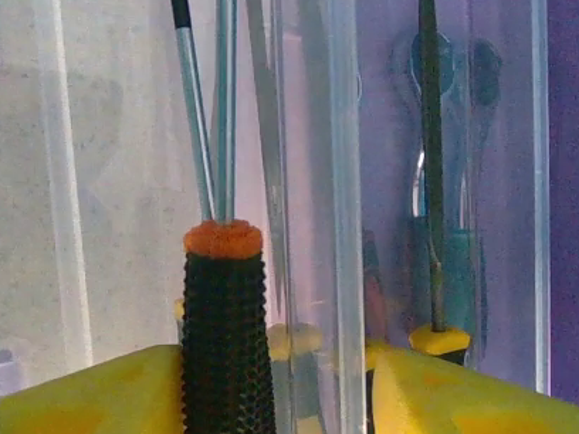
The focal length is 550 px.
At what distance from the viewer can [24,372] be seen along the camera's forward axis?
19.5cm

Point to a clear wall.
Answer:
(335,118)

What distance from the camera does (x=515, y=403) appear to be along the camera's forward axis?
7.5cm

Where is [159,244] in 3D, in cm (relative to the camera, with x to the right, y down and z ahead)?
(-5.0, 1.0, 21.2)

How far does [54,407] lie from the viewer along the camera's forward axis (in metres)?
0.07

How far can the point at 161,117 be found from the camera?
0.20 meters

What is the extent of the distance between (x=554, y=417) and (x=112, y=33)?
180mm

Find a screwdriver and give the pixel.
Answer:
[224,359]

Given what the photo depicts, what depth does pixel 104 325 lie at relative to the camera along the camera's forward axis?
0.676ft

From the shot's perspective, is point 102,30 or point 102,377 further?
point 102,30

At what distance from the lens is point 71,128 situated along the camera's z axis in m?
0.19

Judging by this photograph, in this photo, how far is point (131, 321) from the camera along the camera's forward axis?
21.1 cm

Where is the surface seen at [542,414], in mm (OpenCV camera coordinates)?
(32, 25, 73)

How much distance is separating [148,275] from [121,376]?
0.13 meters

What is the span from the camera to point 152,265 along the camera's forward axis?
0.21 meters

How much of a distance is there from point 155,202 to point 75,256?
3.4 centimetres
